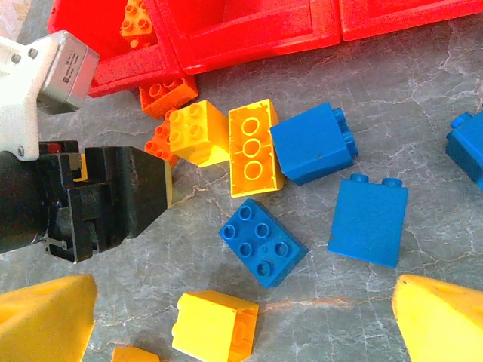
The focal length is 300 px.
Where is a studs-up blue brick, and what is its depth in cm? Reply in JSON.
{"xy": [259, 240], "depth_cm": 18.0}
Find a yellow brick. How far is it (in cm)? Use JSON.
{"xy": [213, 329], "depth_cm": 16.5}
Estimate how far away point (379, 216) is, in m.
0.141
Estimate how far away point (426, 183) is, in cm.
16.4
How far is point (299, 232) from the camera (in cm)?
18.9
